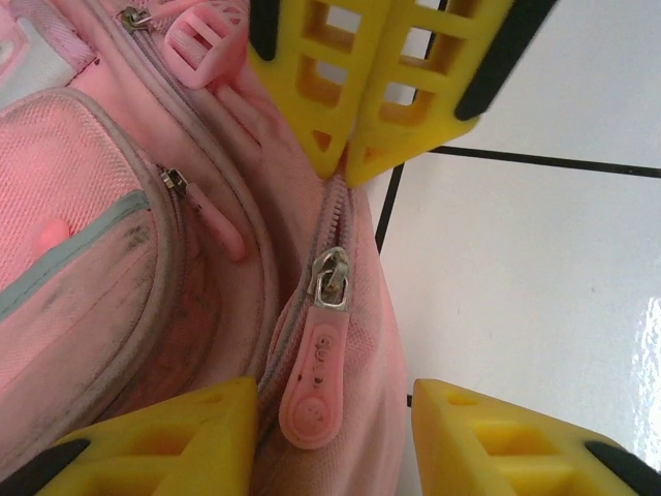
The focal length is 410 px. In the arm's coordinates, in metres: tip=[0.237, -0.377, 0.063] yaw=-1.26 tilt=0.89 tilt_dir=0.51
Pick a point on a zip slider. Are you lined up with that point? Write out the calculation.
Zip slider: pixel (313, 398)
Going straight down, the gripper lands at: (334, 399)
Offset right in the picture ≈ -0.003 m
Offset up in the picture ≈ 0.000 m
Picture right, in the arm's axes = (cos(yaw), sin(yaw)) = (cos(-1.26), sin(-1.26)) = (0.306, -0.952)
Picture up, in the arm's axes = (-sin(yaw), cos(yaw)) = (0.952, 0.306)
Move = offset right × picture right + offset up × picture up = -0.003 × (0.306, -0.952) + 0.000 × (0.952, 0.306) = (-0.001, 0.003) m
Goal = tip + move = (0.237, -0.377) + (-0.001, 0.003) = (0.236, -0.374) m
Length of the move = √((-0.001)² + 0.003²) = 0.003 m
Lined up (within 0.02 m)? 0.003 < 0.02, so yes
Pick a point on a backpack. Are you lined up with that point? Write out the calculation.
Backpack: pixel (180, 253)
Going straight down, the gripper lands at: (334, 399)
Offset right in the picture ≈ -0.049 m
Offset up in the picture ≈ 0.042 m
Picture right, in the arm's axes = (cos(yaw), sin(yaw)) = (cos(-1.26), sin(-1.26)) = (0.306, -0.952)
Picture up, in the arm's axes = (-sin(yaw), cos(yaw)) = (0.952, 0.306)
Move = offset right × picture right + offset up × picture up = -0.049 × (0.306, -0.952) + 0.042 × (0.952, 0.306) = (0.025, 0.060) m
Goal = tip + move = (0.237, -0.377) + (0.025, 0.060) = (0.262, -0.317) m
Length of the move = √(0.025² + 0.060²) = 0.065 m
Lined up (within 0.02 m)? 0.065 ≥ 0.02, so no
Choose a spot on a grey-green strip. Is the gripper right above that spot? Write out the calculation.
Grey-green strip: pixel (134, 202)
Going straight down, the gripper lands at: (334, 399)
Offset right in the picture ≈ -0.062 m
Offset up in the picture ≈ 0.058 m
Picture right, in the arm's axes = (cos(yaw), sin(yaw)) = (cos(-1.26), sin(-1.26)) = (0.306, -0.952)
Picture up, in the arm's axes = (-sin(yaw), cos(yaw)) = (0.952, 0.306)
Move = offset right × picture right + offset up × picture up = -0.062 × (0.306, -0.952) + 0.058 × (0.952, 0.306) = (0.036, 0.077) m
Goal = tip + move = (0.237, -0.377) + (0.036, 0.077) = (0.273, -0.300) m
Length of the move = √(0.036² + 0.077²) = 0.085 m
Lined up (within 0.02 m)? 0.085 ≥ 0.02, so no
